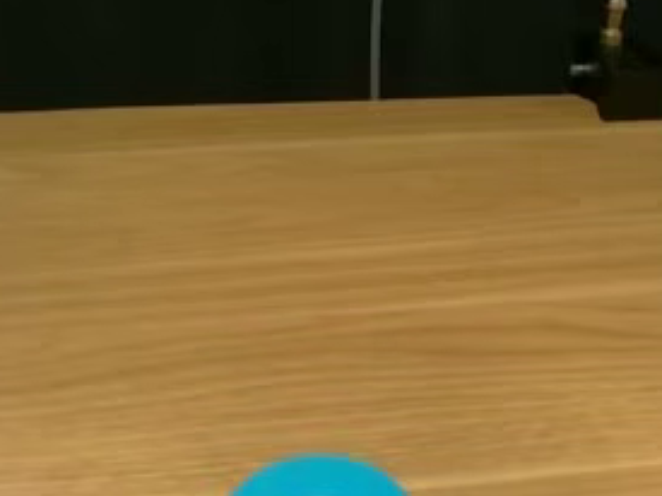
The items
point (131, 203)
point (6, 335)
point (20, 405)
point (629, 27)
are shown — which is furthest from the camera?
point (629, 27)

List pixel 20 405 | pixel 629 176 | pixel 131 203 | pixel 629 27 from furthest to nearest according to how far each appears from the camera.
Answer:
pixel 629 27 > pixel 629 176 > pixel 131 203 > pixel 20 405

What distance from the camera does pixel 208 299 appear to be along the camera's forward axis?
413 mm

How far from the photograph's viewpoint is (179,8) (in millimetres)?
673

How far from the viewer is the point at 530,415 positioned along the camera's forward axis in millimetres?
347

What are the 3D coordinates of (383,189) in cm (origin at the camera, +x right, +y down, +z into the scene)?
(2.9, -3.1, 50.7)

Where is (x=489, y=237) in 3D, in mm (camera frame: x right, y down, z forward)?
(78, -5, 464)

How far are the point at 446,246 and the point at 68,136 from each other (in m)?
0.245

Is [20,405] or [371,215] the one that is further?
[371,215]

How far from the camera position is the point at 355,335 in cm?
39.0

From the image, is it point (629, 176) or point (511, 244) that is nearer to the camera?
point (511, 244)

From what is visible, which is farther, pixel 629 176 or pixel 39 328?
pixel 629 176

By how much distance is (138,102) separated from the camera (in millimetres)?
702

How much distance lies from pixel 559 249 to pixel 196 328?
0.593ft

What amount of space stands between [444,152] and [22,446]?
30.7cm

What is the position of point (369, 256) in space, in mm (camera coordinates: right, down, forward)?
(18, 4, 446)

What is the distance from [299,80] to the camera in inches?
27.99

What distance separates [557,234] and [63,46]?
392mm

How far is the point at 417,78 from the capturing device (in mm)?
716

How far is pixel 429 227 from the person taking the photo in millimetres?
473

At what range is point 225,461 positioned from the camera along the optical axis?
0.325 metres

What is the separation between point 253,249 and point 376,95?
28.6cm
